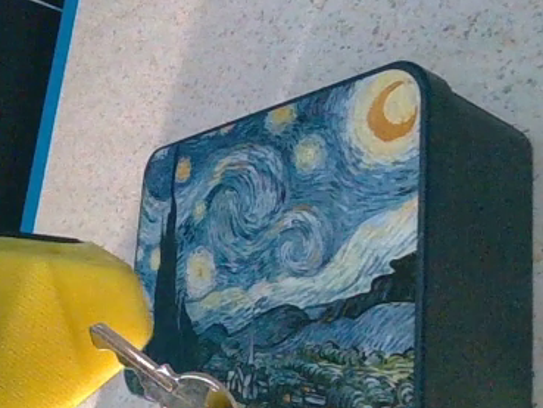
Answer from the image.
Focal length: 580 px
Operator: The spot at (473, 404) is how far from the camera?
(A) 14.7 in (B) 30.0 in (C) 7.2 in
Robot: C
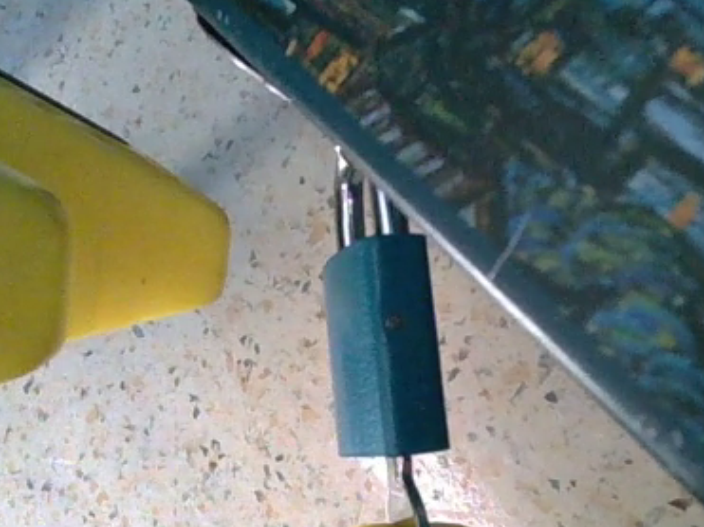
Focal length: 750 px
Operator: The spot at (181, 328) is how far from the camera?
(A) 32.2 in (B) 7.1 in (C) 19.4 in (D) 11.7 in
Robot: B
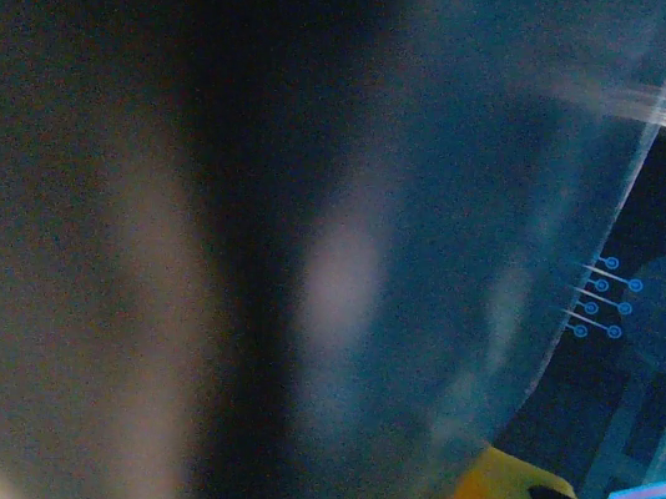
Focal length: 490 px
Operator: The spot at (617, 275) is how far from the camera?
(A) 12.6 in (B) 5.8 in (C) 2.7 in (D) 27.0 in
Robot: D
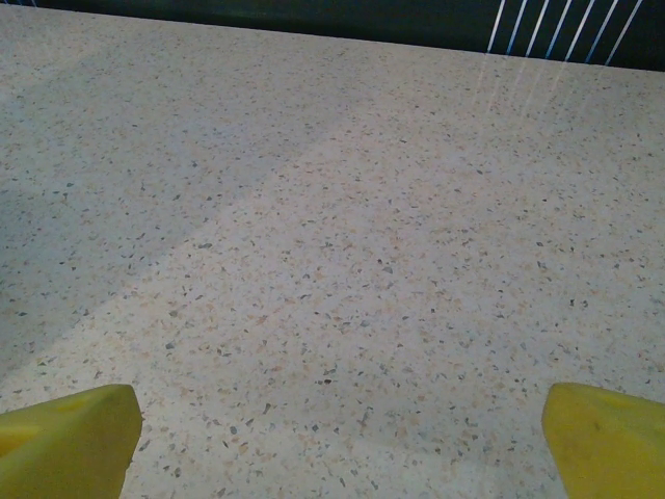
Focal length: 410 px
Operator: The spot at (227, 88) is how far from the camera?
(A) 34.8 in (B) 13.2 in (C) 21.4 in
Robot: B
